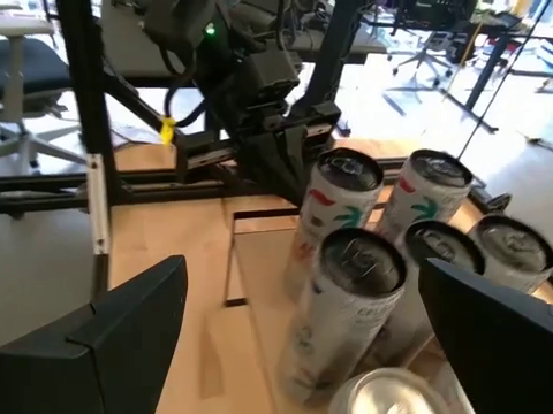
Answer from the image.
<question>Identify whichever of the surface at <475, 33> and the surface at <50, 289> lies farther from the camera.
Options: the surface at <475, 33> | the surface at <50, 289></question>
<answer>the surface at <475, 33></answer>
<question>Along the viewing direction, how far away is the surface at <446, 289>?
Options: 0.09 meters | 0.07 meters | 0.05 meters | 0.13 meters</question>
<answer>0.09 meters</answer>
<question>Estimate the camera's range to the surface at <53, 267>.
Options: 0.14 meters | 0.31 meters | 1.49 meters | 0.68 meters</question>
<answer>1.49 meters</answer>
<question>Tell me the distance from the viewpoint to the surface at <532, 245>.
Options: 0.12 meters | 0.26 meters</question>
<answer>0.26 meters</answer>
